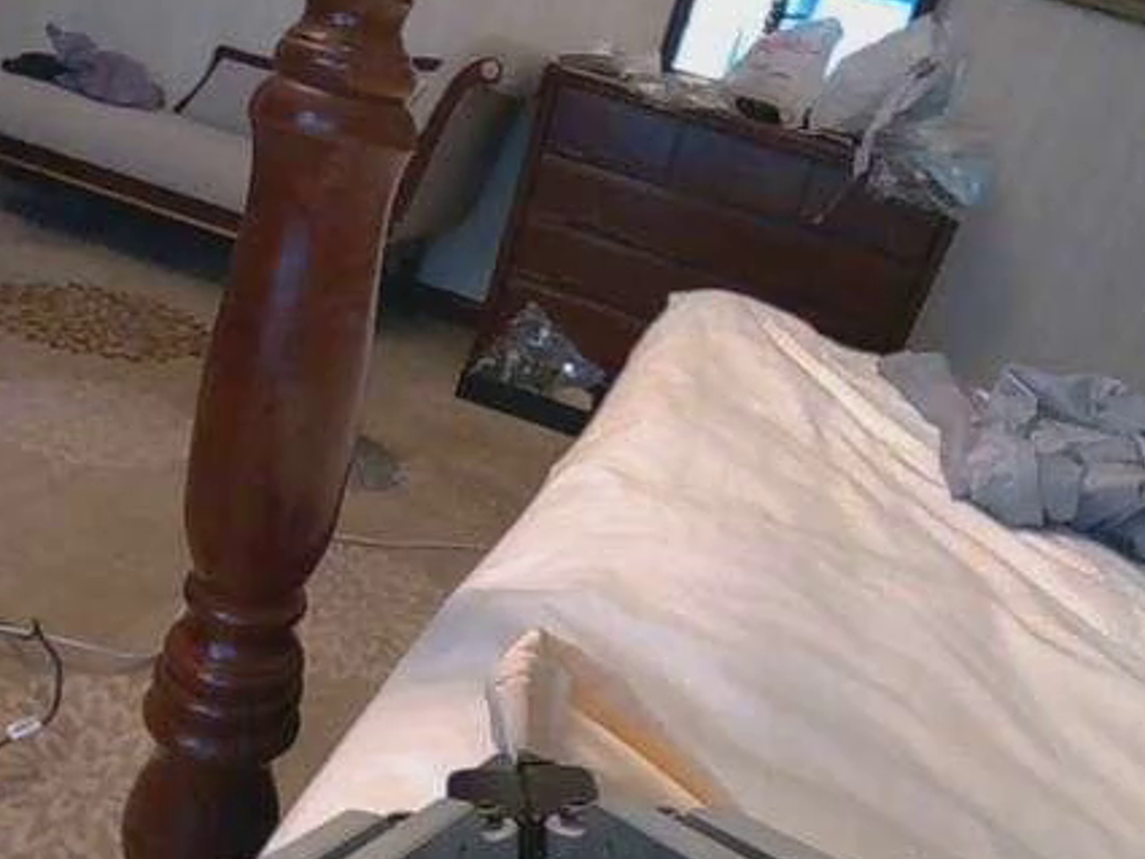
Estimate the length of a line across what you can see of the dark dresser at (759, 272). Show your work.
Real size ≈ 114.0 cm
Edge pixels: (512, 209), (917, 313)
Apparent size = √((917 - 512)² + (313 - 209)²) = 418 px
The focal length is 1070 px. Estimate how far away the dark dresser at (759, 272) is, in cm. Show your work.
Depth = focal length × real size / apparent size = 1070 × 114.0 / 418 = 291.8 cm
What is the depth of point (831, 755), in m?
0.511
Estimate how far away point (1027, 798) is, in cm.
53.6
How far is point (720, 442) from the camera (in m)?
0.920
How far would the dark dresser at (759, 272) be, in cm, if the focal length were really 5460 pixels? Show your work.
Depth = focal length × real size / apparent size = 5460 × 114.0 / 418 = 1489.1 cm
